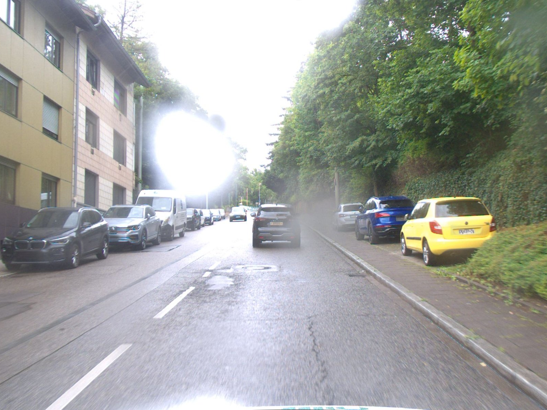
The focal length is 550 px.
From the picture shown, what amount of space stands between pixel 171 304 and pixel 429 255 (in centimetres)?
655

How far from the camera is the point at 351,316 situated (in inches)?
298

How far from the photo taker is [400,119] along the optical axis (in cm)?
2023

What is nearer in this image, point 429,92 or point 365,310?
point 365,310

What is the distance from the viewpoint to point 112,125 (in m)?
29.1

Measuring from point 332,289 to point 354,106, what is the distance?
1023 inches

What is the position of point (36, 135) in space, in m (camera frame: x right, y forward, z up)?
(-8.49, 20.18, 2.38)

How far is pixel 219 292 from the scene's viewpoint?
982cm

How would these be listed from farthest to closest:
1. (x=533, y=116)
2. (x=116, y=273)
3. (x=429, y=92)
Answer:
(x=429, y=92) → (x=116, y=273) → (x=533, y=116)

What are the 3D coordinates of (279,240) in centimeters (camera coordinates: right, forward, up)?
(21, 2003, -121)

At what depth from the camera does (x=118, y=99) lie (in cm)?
3045

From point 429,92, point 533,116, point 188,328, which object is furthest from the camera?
point 429,92

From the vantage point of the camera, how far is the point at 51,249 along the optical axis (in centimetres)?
1458

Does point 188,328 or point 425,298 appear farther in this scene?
point 425,298

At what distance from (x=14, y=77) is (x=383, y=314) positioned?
16174 mm

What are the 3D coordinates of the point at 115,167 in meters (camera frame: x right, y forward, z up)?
(-8.27, 29.24, 1.89)

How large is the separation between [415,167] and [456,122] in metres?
7.99

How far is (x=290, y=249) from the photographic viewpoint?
20.0 metres

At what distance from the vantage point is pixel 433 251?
1228 cm

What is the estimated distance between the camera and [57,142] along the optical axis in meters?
21.9

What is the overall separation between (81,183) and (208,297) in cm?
1685

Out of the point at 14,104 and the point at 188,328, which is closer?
the point at 188,328

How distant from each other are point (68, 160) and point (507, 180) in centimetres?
1690
